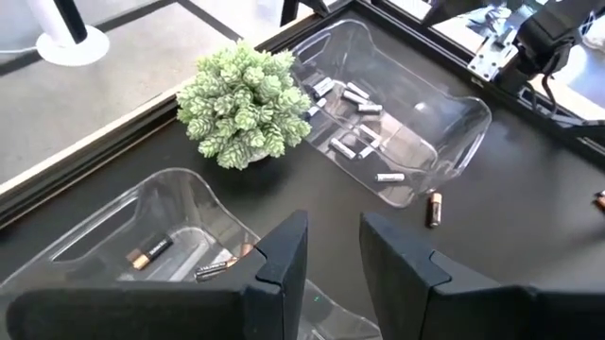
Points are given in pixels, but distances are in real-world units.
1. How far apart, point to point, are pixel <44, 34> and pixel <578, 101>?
2099mm
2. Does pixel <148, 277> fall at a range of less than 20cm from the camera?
no
